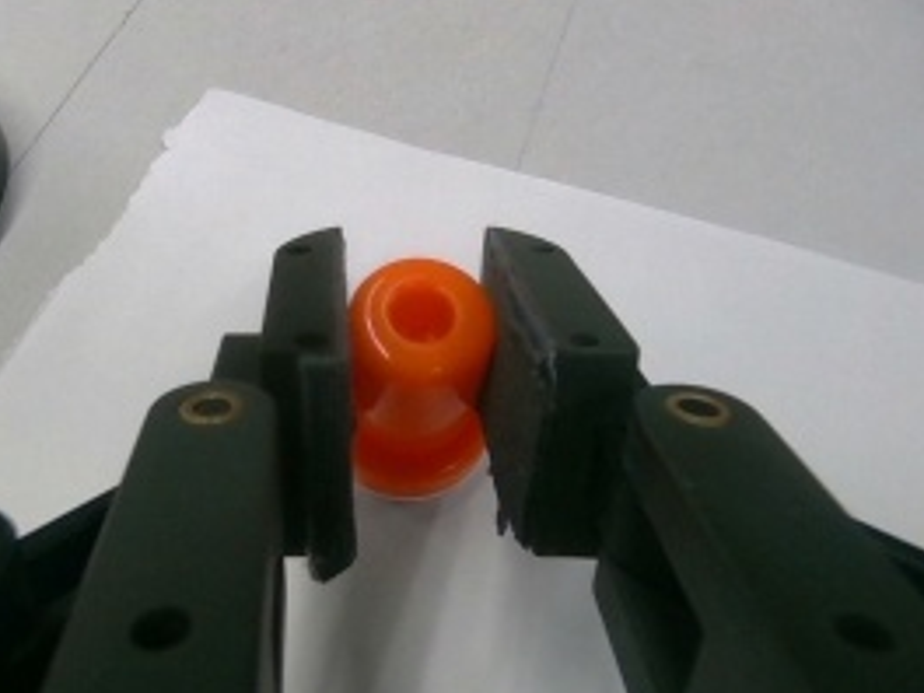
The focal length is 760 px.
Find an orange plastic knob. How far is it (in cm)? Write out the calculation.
Pixel: (418, 306)
Edge pixels: (421, 260), (421, 495)
Span in pixels = 495 - 260 = 235 px
Actual span ≈ 3.2 cm
Distance = focal length × actual span / span in pixels = 760 × 3.2 / 235 = 10.3 cm
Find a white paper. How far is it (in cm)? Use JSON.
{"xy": [449, 691], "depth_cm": 10.0}
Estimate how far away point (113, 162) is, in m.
0.145
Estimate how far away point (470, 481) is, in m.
0.107
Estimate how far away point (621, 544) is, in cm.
8.0
